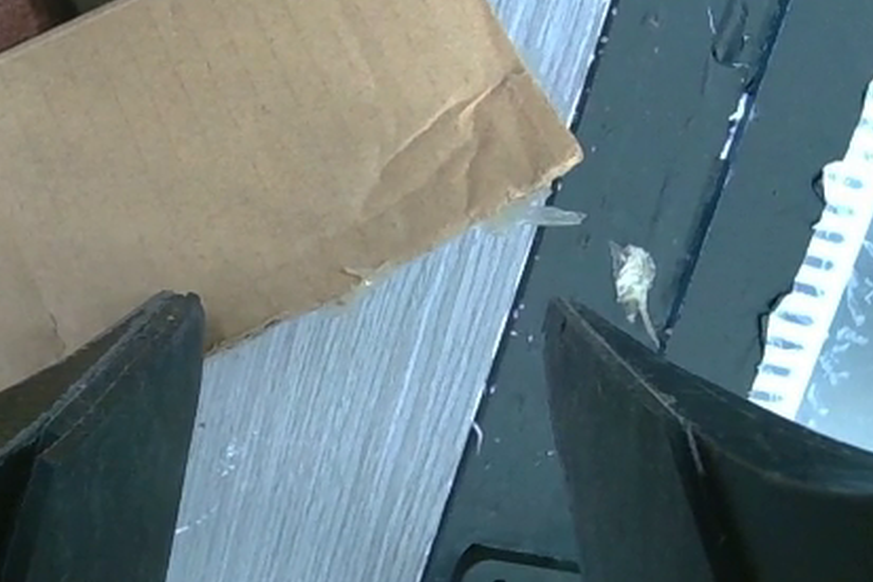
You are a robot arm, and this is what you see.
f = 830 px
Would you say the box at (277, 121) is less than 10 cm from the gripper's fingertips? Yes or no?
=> Yes
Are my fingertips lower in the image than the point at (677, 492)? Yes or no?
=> No
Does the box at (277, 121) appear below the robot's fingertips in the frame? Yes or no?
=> No
